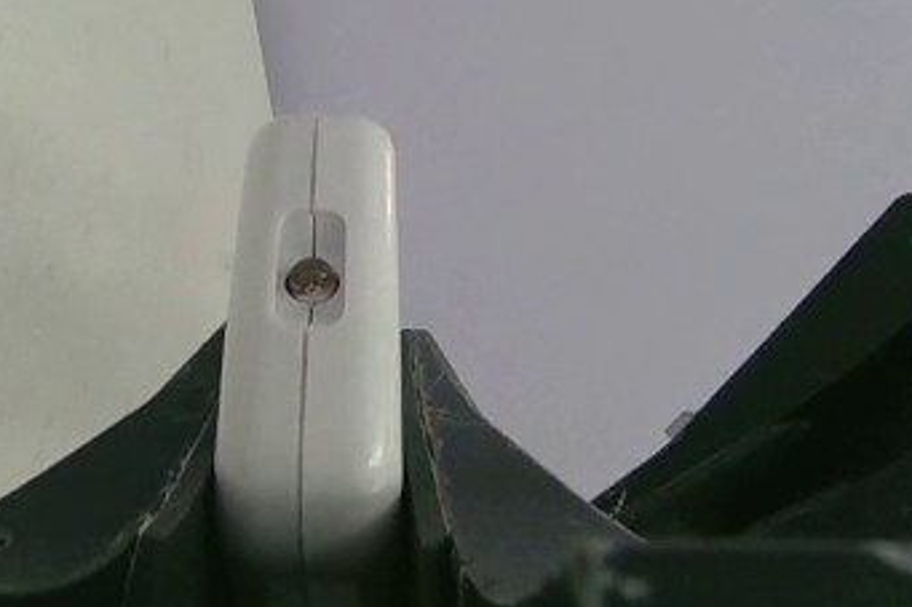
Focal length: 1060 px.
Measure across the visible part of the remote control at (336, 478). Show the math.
Physical size ~ 1.6 cm
Edges: (215, 478), (402, 478)
Apparent size = 402 - 215 = 187 px
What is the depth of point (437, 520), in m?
0.08
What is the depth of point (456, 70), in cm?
91.8
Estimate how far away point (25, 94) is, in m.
0.48
